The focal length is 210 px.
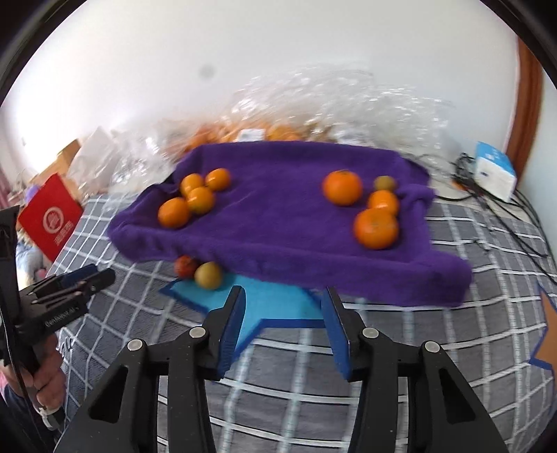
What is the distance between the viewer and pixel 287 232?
0.728ft

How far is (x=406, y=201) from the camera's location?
19.9 centimetres

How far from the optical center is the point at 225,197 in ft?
0.891

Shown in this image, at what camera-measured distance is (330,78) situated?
321mm

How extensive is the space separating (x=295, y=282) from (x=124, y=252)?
0.670 feet

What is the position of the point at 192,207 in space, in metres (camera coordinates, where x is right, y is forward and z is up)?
(-0.108, 0.239, 0.036)

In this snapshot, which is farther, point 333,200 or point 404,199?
point 333,200

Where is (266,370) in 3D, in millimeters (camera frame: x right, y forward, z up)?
(-12, 138, -99)

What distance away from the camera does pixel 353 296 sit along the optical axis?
0.561 ft

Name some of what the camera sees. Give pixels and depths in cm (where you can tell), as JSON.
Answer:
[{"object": "purple towel", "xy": [279, 216], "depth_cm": 23.8}, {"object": "red fruit", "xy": [186, 267], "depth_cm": 18.9}, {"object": "red bag", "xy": [51, 216]}, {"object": "blue-white box", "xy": [494, 171]}, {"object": "small greenish fruit", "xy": [385, 182], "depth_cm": 23.4}, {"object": "yellow-green fruit", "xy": [208, 275], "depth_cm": 18.0}]

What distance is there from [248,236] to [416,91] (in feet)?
1.187

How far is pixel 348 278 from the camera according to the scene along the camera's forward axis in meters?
0.161

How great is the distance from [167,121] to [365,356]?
0.496m

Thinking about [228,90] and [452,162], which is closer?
[452,162]

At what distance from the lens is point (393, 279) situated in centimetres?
14.8

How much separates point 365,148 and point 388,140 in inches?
3.20

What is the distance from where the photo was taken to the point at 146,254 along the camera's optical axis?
0.210 m

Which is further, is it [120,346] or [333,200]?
[333,200]
